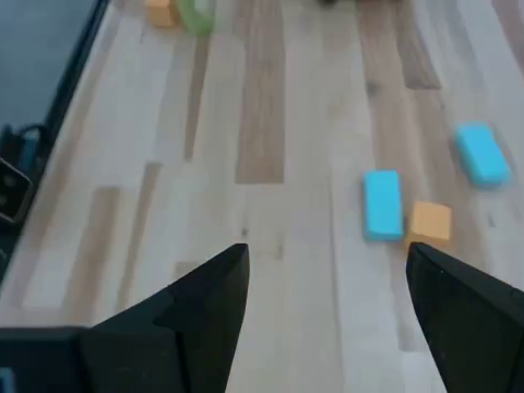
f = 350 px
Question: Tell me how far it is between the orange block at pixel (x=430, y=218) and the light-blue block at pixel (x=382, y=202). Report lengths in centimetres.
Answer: 4.2 cm

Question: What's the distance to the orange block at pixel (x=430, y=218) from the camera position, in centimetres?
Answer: 27.5 cm

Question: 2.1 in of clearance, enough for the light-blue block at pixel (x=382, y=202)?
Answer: yes

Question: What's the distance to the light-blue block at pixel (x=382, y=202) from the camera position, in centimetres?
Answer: 29.9 cm

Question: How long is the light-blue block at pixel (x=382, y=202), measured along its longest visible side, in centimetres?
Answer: 6.3 cm

